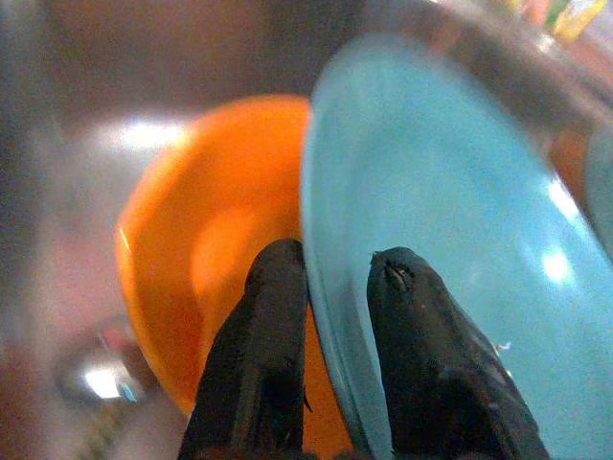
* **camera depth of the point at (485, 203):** 21.1 cm
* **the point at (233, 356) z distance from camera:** 6.5 cm
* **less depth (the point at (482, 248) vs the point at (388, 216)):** The point at (388, 216)
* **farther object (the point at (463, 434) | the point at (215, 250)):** The point at (215, 250)
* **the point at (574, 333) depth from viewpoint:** 19.4 cm
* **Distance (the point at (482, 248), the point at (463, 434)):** 15.1 cm
